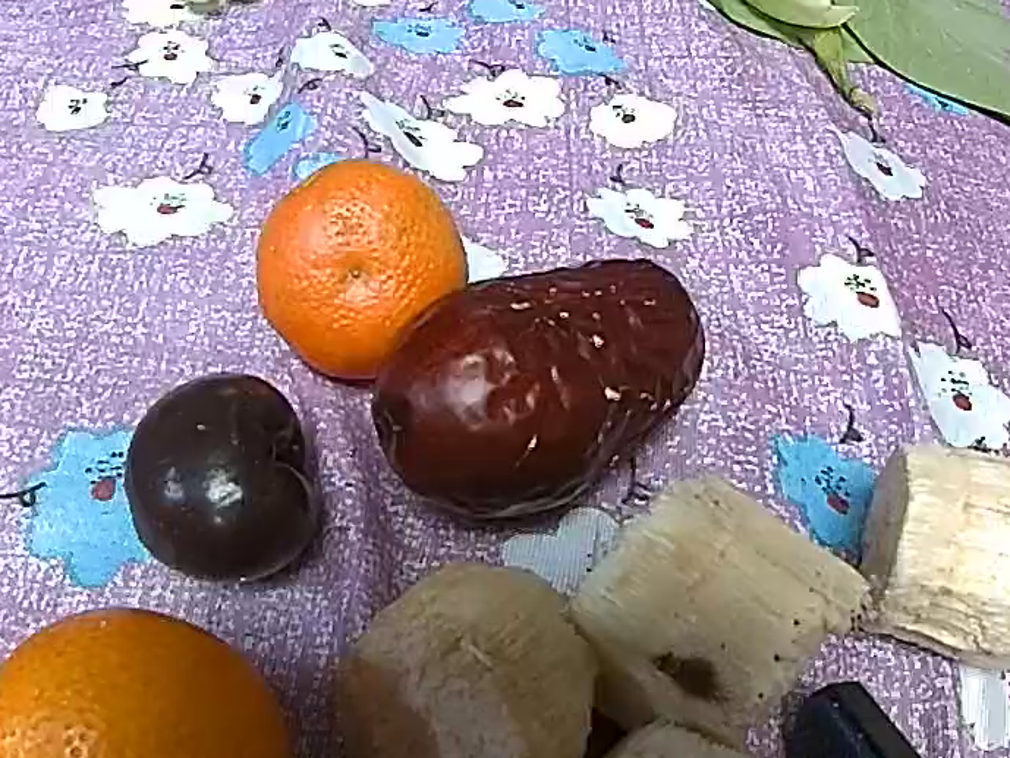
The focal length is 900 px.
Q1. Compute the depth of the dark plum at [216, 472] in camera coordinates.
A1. I'd say 0.114 m.

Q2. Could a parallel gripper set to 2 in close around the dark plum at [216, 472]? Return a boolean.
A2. true

